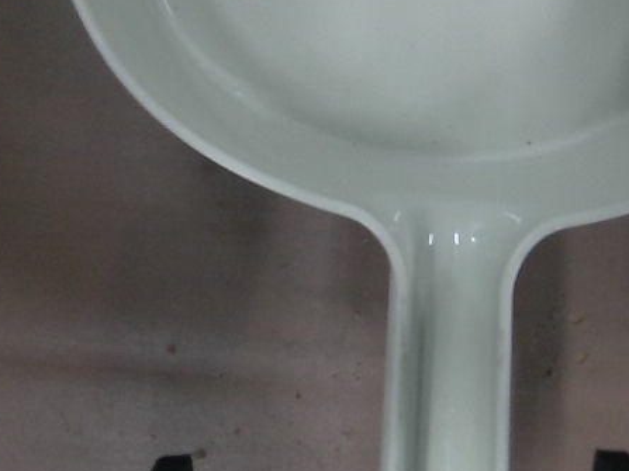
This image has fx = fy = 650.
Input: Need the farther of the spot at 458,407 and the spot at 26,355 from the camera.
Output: the spot at 26,355
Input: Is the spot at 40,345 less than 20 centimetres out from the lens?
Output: nope
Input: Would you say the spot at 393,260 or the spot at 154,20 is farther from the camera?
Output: the spot at 154,20
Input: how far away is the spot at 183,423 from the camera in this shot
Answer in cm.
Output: 24.0 centimetres
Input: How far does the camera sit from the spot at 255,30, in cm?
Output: 21.5 centimetres
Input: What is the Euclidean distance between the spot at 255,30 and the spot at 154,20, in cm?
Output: 3.2 centimetres
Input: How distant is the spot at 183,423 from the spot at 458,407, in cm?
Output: 11.9 centimetres
